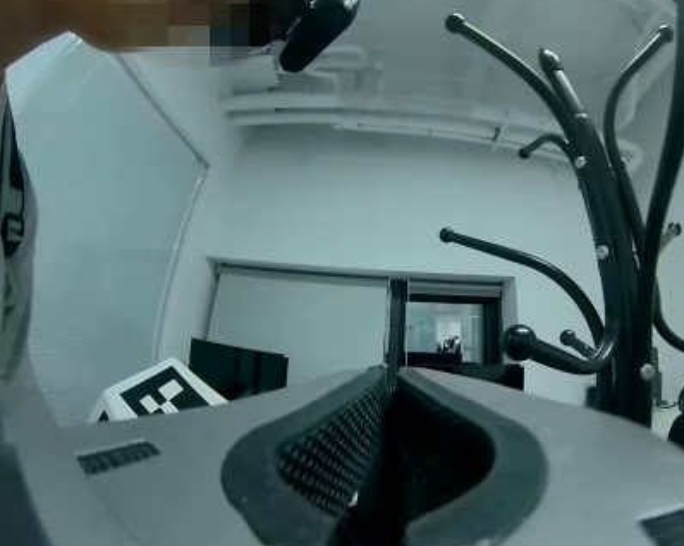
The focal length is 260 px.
- sensor-to-pixel x=525, y=170 distance: 1.76 meters
- pixel x=327, y=134 distance from pixel x=384, y=265: 1.30 meters
- distance from camera to pixel x=339, y=165: 2.03 meters
- pixel x=384, y=265 camera depth: 1.79 meters
- estimated depth of pixel x=286, y=160: 2.12 meters
- pixel x=543, y=291 depth value: 1.54 meters
- pixel x=327, y=134 camera distance: 2.12 meters
- distance between pixel x=525, y=170 and pixel x=286, y=160: 2.11 meters
